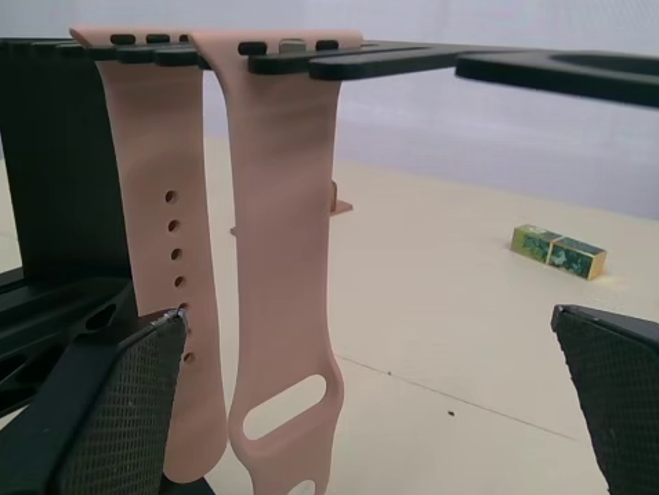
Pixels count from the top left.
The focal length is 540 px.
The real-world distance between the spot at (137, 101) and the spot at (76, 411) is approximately 0.065 m.
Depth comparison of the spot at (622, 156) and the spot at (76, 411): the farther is the spot at (622, 156).
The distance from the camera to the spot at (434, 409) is 0.274 m.
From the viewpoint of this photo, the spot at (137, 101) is 0.106 m away.
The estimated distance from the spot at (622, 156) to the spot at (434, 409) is 0.581 m.
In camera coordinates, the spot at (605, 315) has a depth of 0.091 m.
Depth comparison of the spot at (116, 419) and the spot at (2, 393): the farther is the spot at (2, 393).
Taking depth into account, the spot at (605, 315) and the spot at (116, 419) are 0.077 m apart.
